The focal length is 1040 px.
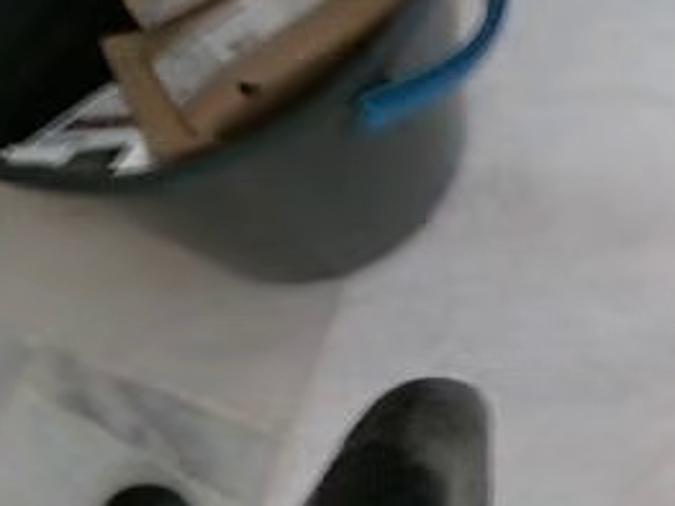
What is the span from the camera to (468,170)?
70.6 cm

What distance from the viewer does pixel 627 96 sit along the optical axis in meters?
0.69

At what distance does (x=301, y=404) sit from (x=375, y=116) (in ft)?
0.97

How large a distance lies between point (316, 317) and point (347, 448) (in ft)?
2.09

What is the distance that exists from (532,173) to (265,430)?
24.8 centimetres

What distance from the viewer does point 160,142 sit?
517 mm

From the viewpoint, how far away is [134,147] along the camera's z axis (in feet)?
1.71

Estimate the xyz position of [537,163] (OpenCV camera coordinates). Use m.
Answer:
(0.134, -0.060, 0.698)

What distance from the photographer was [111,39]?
61.9 centimetres

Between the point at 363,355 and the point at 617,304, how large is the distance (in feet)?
0.57

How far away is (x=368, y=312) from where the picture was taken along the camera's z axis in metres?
0.71

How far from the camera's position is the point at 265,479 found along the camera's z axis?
70.4 centimetres

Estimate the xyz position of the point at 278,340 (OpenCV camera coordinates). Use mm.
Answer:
(-39, 60, 719)

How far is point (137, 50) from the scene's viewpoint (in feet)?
1.95

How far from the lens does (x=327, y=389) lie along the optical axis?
70.5 cm

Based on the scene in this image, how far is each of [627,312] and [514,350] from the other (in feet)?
0.26

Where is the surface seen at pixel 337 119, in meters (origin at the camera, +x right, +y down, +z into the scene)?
(0.001, -0.058, 0.470)

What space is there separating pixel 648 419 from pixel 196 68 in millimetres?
348
